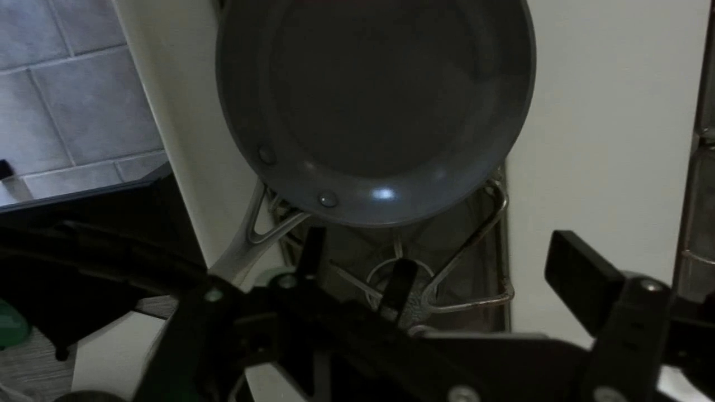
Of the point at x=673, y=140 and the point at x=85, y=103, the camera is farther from the point at x=85, y=103.
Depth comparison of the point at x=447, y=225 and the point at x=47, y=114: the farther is the point at x=47, y=114.
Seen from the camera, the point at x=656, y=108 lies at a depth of 13.9 inches.
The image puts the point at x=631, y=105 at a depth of 13.8 inches.
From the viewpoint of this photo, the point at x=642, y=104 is 13.8 inches away.
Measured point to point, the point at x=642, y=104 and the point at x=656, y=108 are 0.5 inches apart.
